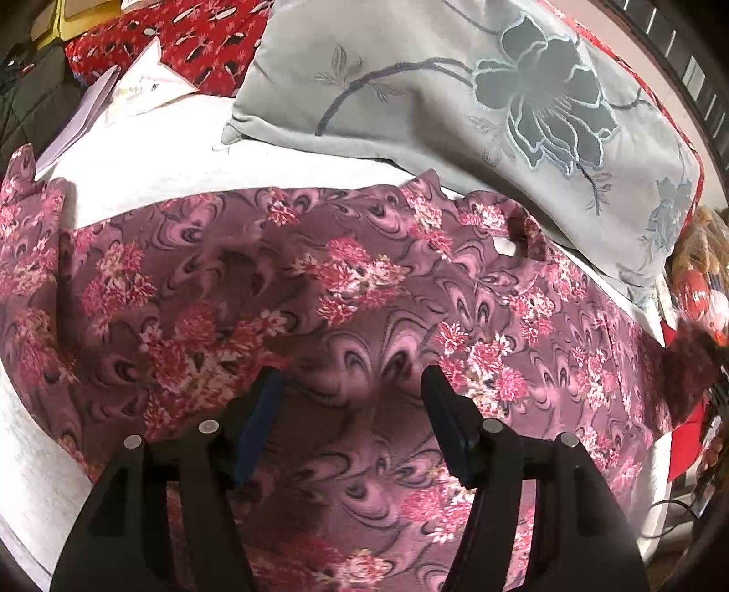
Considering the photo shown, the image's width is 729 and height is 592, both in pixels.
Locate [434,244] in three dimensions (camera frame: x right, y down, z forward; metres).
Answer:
(0.055, -0.036, 0.180)

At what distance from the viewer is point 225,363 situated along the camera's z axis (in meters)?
0.12

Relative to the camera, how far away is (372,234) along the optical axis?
173 millimetres

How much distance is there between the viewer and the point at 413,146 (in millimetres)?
229

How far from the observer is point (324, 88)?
187 mm

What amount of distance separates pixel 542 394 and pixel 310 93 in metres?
0.30

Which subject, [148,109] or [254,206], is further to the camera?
[148,109]

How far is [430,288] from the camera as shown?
161 millimetres

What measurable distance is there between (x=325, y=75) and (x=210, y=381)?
0.773 feet

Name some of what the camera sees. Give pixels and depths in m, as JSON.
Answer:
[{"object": "white bed sheet", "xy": [151, 182], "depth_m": 0.180}, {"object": "grey flower pillow", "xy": [455, 91], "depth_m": 0.172}, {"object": "floral garment", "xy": [346, 292], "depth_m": 0.151}]

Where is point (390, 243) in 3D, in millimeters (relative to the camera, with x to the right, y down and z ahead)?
(24, -34, 173)

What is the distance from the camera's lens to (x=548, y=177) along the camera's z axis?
0.681ft

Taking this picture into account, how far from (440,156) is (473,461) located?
248 millimetres

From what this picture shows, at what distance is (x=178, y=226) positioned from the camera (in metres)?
0.15

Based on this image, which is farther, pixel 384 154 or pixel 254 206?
pixel 384 154

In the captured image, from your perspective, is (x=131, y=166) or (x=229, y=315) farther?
(x=131, y=166)

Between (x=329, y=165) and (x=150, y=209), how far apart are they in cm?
15.1

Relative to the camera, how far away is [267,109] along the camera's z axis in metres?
0.21
